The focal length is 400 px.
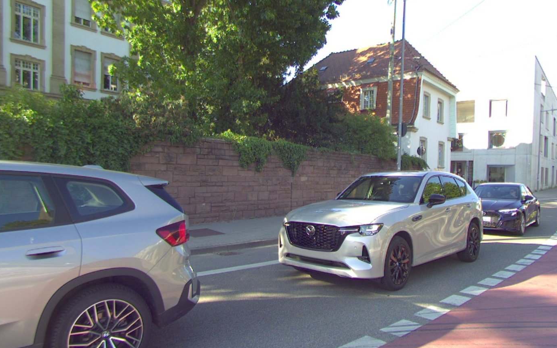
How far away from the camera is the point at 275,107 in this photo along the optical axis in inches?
680

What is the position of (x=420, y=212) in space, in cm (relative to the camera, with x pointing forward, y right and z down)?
(597, 212, 55)

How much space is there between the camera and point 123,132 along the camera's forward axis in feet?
32.5

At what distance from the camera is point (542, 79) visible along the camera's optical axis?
142 feet

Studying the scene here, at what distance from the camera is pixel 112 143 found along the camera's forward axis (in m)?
9.60

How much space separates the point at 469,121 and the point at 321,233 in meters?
44.8

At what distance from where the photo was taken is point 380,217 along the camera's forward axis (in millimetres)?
5353

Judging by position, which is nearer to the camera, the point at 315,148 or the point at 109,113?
the point at 109,113

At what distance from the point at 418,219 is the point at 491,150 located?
42908 millimetres

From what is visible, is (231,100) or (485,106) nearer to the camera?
(231,100)

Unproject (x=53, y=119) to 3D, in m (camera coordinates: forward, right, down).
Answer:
(9.06, -5.01, -1.17)

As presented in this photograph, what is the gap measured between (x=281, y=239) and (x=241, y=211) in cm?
650

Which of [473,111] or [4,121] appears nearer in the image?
[4,121]

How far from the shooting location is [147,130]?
10.3 m

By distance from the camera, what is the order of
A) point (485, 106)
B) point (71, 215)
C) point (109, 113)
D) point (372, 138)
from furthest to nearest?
point (485, 106) > point (372, 138) > point (109, 113) > point (71, 215)

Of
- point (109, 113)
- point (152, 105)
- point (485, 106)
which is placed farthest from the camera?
point (485, 106)

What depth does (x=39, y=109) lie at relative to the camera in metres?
9.21

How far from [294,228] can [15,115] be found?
6.77m

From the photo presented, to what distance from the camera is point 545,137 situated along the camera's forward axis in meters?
46.8

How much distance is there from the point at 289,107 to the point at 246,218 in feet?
21.8

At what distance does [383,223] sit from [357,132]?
50.0ft

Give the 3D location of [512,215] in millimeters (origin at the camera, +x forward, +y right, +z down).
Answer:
(10703, 6302, 1081)

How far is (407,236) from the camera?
5.76m
